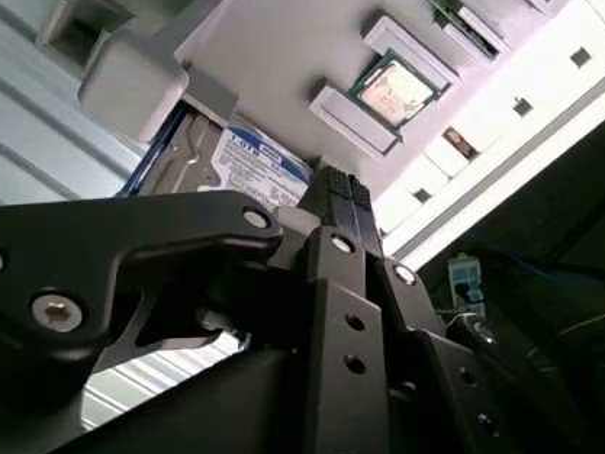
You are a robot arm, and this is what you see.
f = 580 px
Q: Which has the larger depth value, the spot at pixel 245,225 or the spot at pixel 459,182?
A: The more distant is the spot at pixel 459,182.
Q: Compute the depth of the spot at pixel 134,61 in camera coordinates. [m]
A: Approximately 0.191 m.
Q: Who's closer to the camera, the spot at pixel 41,161 or the spot at pixel 350,374?
A: Pretty sure it's the spot at pixel 350,374.
Q: Could you estimate how far the spot at pixel 324,409 is from the camera (m)?
A: I'd estimate 0.073 m.
Q: Taking depth into account, what's the distance between the spot at pixel 350,374 and the spot at pixel 41,161 (m)?
A: My estimate is 0.348 m.
Q: Not the pixel distance, the real one: how far is the spot at pixel 324,409 from the spot at pixel 134,61 (m)?
A: 0.153 m
